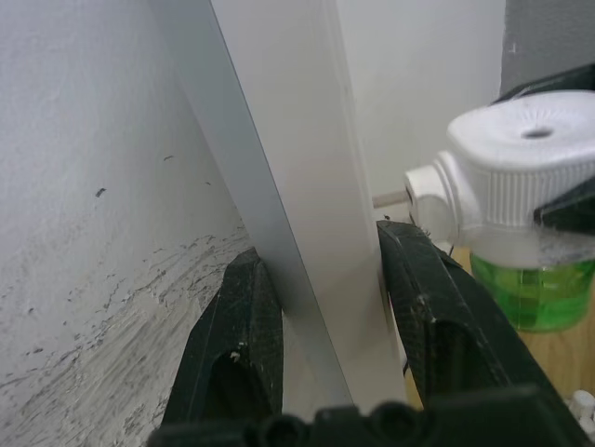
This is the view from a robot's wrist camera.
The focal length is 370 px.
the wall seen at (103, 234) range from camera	0.138 m
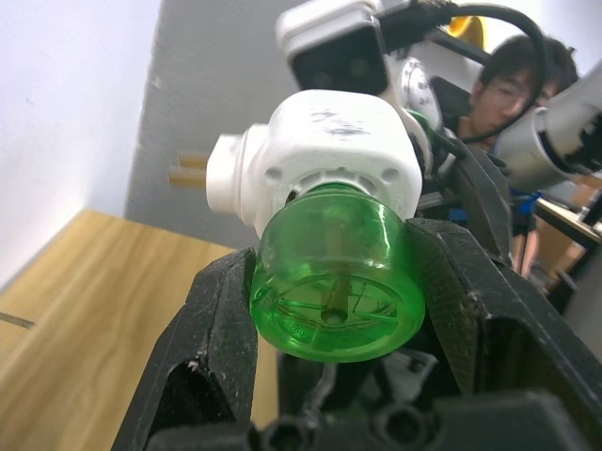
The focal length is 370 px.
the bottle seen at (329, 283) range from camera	0.088 m
